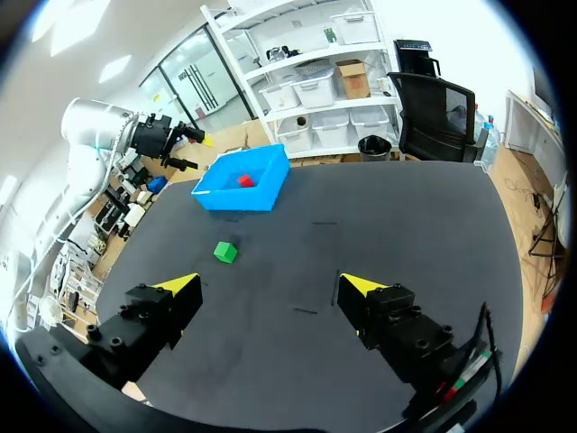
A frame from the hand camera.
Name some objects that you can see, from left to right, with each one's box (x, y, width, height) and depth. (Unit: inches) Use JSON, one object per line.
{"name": "blue plastic bin", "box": [192, 144, 98, 67], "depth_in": 15.9}
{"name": "green cube", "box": [214, 242, 24, 21], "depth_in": 13.7}
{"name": "red cube", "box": [238, 174, 17, 14], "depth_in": 19.0}
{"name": "clear plastic storage box", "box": [259, 77, 41, 34], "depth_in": 51.1}
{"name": "white metal shelf", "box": [264, 96, 133, 26], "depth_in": 45.3}
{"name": "clear plastic storage box", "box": [277, 116, 36, 38], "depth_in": 60.2}
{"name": "clear plastic storage box", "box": [290, 68, 46, 40], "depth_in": 42.4}
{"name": "clear plastic storage box", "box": [312, 109, 38, 39], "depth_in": 52.8}
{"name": "cardboard box", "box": [336, 60, 35, 39], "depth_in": 36.4}
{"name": "clear plastic storage box", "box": [350, 106, 42, 34], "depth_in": 50.4}
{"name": "black trash can", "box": [358, 135, 34, 26], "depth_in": 49.9}

